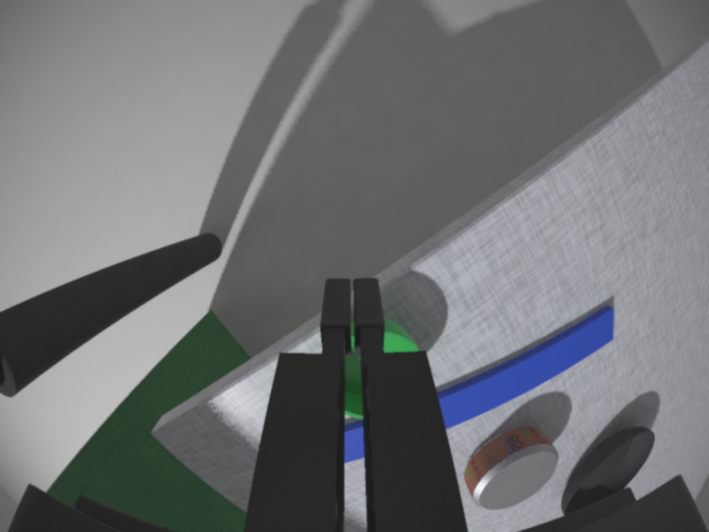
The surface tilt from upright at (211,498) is 0°.
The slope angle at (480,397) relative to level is 0°.
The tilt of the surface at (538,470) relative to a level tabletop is 0°.
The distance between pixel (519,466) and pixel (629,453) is 26 cm.
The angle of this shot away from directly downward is 13°.
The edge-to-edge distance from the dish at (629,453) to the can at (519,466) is 7 cm.
